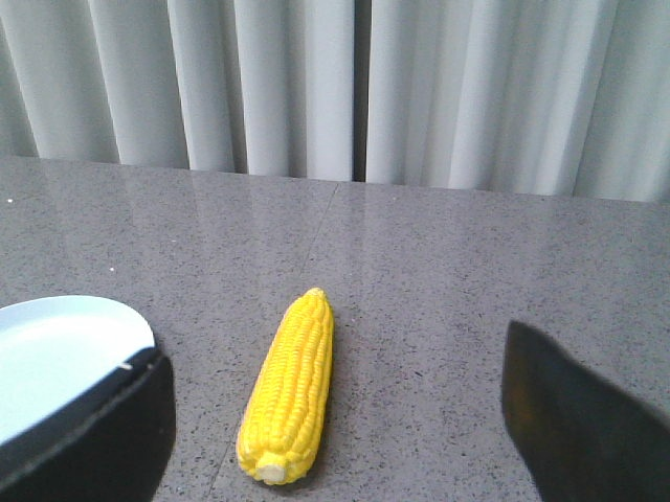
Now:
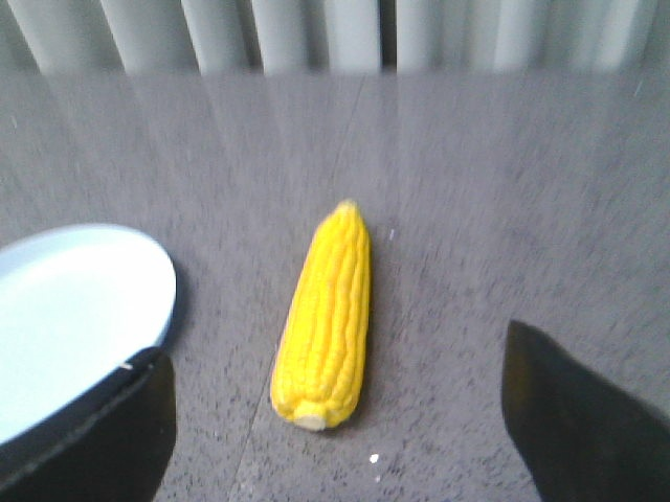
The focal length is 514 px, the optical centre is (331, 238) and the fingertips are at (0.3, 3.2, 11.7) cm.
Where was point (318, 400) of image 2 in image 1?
[280, 450]
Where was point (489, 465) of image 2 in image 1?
out of view
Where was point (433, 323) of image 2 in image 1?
[386, 399]
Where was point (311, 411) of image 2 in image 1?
[272, 461]
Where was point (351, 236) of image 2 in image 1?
[318, 314]
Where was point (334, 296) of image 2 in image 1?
[300, 362]
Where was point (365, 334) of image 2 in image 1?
[325, 399]
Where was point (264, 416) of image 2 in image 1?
[225, 475]
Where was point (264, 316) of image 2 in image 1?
[232, 386]
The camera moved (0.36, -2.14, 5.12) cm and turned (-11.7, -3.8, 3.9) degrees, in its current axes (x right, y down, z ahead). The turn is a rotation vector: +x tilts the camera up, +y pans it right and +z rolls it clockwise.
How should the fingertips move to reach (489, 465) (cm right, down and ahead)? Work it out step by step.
Match in image 1: out of view, so can't triangulate
Estimated depth ≈ 27.5 cm
Right of the camera ≈ 8.3 cm
Down from the camera ≈ 12.0 cm
Offset = (right, down, depth) - fingertips = (8.3, 12.0, 27.5) - (0.3, 3.2, 11.7) = (8.0, 8.8, 15.8) cm
Would the fingertips close on that exact spot? no
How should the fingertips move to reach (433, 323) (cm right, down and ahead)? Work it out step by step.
Match in image 1: (386, 399)
Lens distortion: small
Corrected for the turn = (386, 399) rotated by (11.7, 3.8, -3.9) degrees = (425, 285)
Shift in y = 285 - 323 = -38 px
Pixels from centre = 285 - 238 = 47 px
Depth = (focal length · move down - pixels from centre · move ahead) / shift = (514 · (-2.14) - 47 · 5.12) / (-38) = (-1099.96 - 240.64) / (-38) = -1340.6 / (-38) = 35.3 cm
Right of the camera = (x - centre x) · depth / focal length = (433 - 331) · 35.3 / 514 = 7.0 cm
Down from the camera = (y - centre y) · depth / focal length = (323 - 238) · 35.3 / 514 = 5.8 cm
Offset = (right, down, depth) - fingertips = (7.0, 5.8, 35.3) - (0.3, 3.2, 11.7) = (6.7, 2.6, 23.6) cm
Would the fingertips close on that exact spot? no
